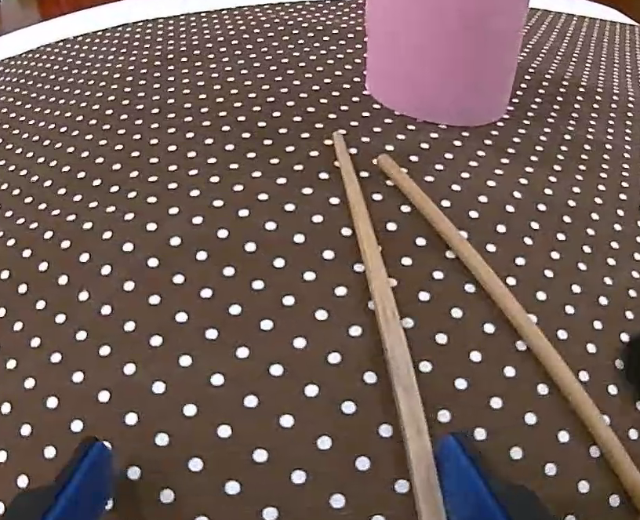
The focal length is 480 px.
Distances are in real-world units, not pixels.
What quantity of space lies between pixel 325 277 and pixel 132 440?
0.08 m

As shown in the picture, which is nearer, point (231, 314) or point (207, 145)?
point (231, 314)

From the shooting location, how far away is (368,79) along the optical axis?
247 millimetres

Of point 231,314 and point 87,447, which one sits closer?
point 87,447

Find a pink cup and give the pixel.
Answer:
(448,17)

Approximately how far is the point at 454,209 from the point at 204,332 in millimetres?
106

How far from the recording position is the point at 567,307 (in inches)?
6.16

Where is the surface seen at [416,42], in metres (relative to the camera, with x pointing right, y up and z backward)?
(0.046, 0.101, -0.206)

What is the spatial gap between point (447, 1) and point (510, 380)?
6.14 inches

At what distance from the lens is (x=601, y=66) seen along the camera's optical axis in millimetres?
317

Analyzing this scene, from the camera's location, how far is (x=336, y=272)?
0.16 meters

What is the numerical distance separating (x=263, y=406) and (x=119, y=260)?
7.8 cm

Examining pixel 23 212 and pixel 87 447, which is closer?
pixel 87 447

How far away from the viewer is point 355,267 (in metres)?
0.17

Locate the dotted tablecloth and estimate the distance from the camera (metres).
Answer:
(110,276), 0.158 metres

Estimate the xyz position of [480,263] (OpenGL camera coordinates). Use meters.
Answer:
(0.056, 0.000, -0.161)

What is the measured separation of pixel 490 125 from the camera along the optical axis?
0.763 ft

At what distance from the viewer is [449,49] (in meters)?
0.20

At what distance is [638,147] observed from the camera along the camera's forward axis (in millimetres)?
237
